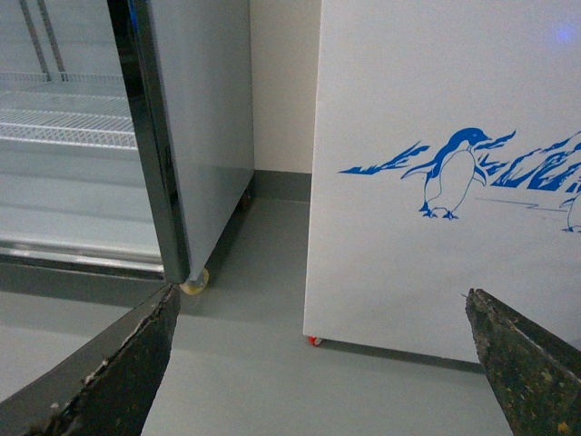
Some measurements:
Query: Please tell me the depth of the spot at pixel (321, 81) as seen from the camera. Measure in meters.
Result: Somewhere near 0.396 meters.
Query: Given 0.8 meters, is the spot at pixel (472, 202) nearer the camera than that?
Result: yes
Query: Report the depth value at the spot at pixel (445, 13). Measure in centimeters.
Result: Close to 33.9 centimeters.
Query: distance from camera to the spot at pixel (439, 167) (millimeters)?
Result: About 418 millimeters from the camera.
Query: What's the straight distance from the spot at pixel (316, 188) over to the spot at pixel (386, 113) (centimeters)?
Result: I get 12.7 centimeters.
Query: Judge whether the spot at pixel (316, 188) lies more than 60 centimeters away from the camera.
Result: no
